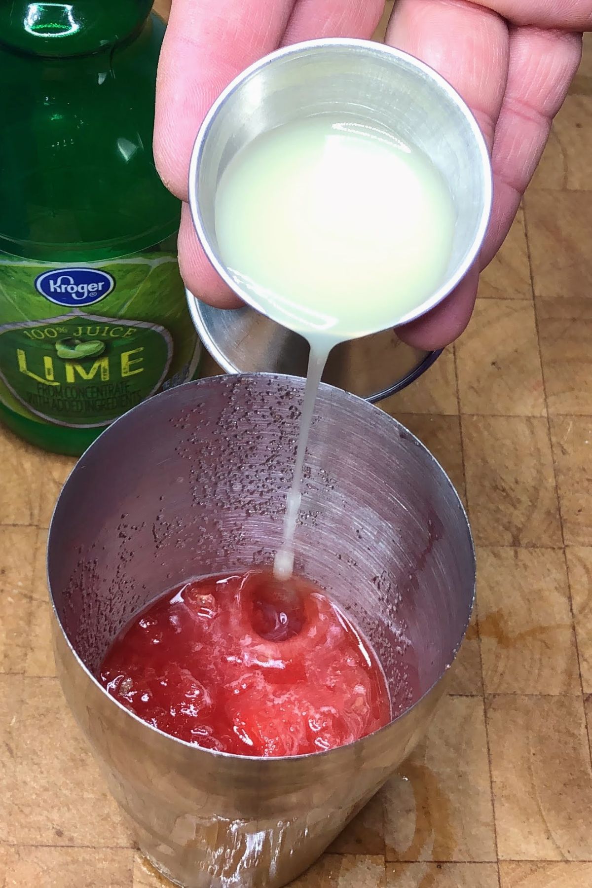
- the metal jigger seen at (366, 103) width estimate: 4 cm
